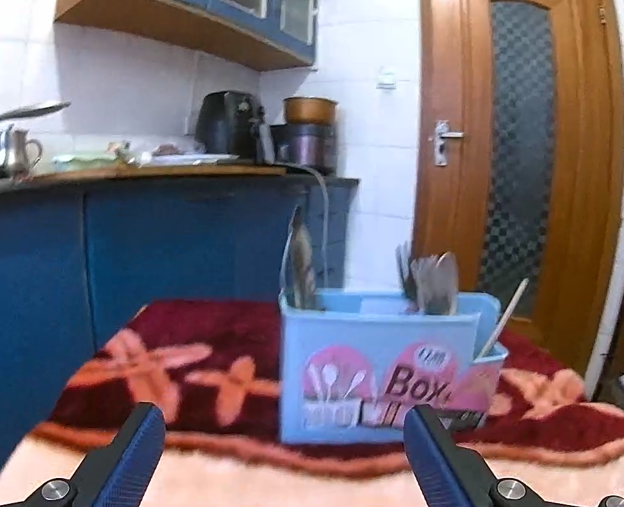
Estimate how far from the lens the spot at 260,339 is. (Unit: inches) approximately 18.3 in
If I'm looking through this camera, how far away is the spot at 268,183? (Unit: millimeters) approximately 1171 mm
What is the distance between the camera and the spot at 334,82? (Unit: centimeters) approximately 168.9 cm
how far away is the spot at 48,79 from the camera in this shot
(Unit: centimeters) approximately 92.8 cm
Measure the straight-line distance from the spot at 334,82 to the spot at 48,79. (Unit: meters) approximately 1.186 m
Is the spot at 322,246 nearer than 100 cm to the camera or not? no
